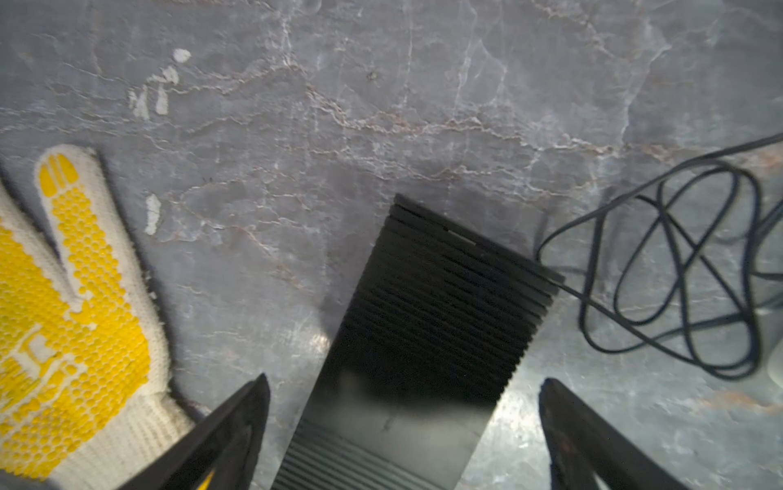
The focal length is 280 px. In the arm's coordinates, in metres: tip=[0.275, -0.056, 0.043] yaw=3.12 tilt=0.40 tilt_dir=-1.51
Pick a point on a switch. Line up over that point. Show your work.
Switch: at (445, 297)
Where the gripper would land: (394, 384)
Error right in the image ≈ 0.018 m
Error up in the image ≈ 0.031 m
Image right, in the arm's axes = (cos(yaw), sin(yaw)) = (cos(3.12), sin(3.12)) = (-1.000, 0.022)
Image up, in the arm's axes = (-sin(yaw), cos(yaw)) = (-0.022, -1.000)
Move = error right · image right + error up · image up = 0.018 · (-1.000, 0.022) + 0.031 · (-0.022, -1.000) = (-0.019, -0.031) m
Goal = tip + move = (0.275, -0.056) + (-0.019, -0.031) = (0.256, -0.087) m
Length of the move = √((-0.019)² + (-0.031)²) = 0.036 m
Lined up to begin with (within 0.02 m)? 0.036 ≥ 0.02, so no
